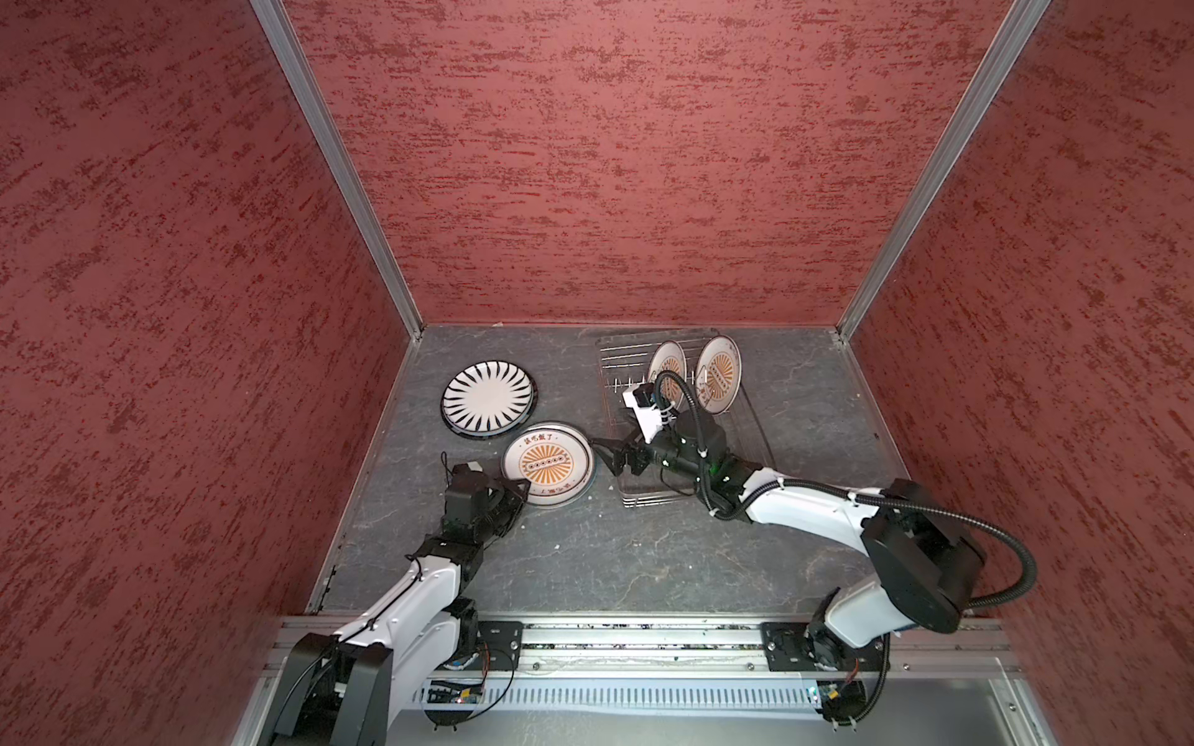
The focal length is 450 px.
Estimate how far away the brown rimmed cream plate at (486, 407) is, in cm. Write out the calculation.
Actual size ≈ 22.3 cm
Edge pixels: (438, 407), (535, 407)
Size in pixels = 535 − 438 = 97 px
Depth = focal length × actual size / size in pixels = 450 × 22.3 / 97 = 103.5 cm
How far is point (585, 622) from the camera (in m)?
0.789
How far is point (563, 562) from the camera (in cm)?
84.5
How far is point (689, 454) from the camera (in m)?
0.660
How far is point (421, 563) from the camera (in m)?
0.601
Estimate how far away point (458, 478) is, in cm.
70.6
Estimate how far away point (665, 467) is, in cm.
72.1
